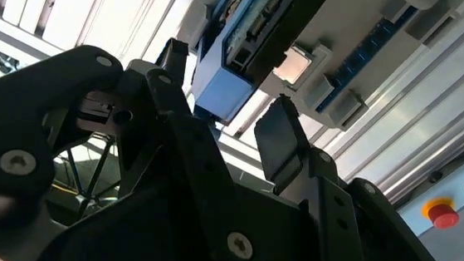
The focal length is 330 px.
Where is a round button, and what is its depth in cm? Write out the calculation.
Location: (444, 218)
Endpoints: (432, 222), (453, 210)
Size in the image = sqrt((453 - 432)^2 + (222 - 210)^2) = 24 px
Actual size ≈ 2.7 cm
Depth = focal length * actual size / size in the image = 330 * 2.7 / 24 = 37.1 cm
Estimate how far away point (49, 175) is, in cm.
6.4
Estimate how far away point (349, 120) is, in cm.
34.0
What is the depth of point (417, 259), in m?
0.090
